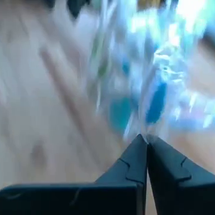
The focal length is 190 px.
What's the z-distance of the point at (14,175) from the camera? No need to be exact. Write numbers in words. twenty-six centimetres
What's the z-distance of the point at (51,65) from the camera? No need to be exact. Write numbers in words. thirty-eight centimetres
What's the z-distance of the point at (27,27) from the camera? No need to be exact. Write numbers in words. forty-three centimetres
